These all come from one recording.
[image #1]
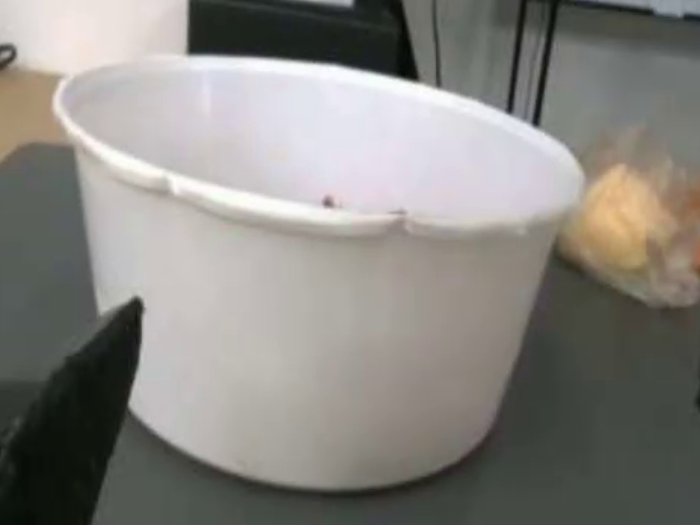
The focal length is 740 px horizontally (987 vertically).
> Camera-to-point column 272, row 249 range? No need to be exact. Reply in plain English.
Point column 272, row 249 sits about 23 centimeters away.
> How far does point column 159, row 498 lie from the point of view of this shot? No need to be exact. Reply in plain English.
Approximately 27 centimeters.
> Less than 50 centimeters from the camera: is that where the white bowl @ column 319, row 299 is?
yes
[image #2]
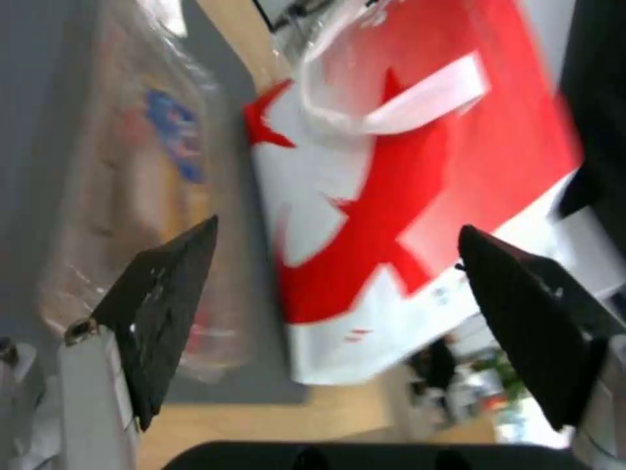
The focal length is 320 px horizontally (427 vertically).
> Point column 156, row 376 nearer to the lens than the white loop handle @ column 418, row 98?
yes
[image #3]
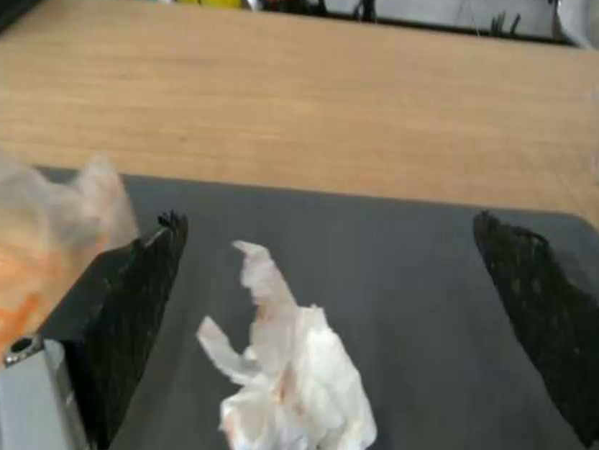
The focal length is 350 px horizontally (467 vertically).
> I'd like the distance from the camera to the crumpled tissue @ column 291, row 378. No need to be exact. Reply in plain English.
Around 13 centimeters.
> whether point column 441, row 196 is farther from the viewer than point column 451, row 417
yes
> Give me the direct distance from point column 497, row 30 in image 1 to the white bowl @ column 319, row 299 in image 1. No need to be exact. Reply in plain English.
They're about 303 centimeters apart.
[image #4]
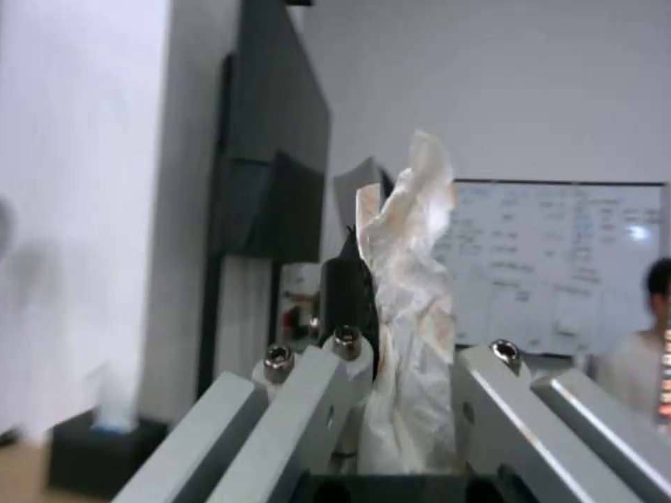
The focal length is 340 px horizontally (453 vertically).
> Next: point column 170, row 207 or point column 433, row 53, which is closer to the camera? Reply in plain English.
Point column 170, row 207 is the nearer one.
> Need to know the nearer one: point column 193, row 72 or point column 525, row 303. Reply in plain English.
That's point column 193, row 72.
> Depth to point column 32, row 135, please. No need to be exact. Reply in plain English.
The depth is 88 centimeters.
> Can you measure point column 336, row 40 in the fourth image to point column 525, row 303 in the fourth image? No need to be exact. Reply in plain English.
They're about 223 centimeters apart.
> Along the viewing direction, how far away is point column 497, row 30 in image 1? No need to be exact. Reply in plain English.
I'd estimate 311 centimeters.
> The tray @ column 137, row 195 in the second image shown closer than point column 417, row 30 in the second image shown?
yes
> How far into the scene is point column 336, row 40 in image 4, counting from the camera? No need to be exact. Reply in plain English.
About 292 centimeters.
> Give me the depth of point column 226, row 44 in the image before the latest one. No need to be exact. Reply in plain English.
Depth: 36 centimeters.
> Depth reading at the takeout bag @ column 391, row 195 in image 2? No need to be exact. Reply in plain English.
I'd say 26 centimeters.
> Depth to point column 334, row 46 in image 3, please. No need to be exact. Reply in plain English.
I'd say 38 centimeters.
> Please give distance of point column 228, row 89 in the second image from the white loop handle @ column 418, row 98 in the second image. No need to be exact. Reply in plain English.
Looks like 27 centimeters.
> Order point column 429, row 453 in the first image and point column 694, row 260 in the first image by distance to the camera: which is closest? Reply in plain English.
That's point column 429, row 453 in the first image.
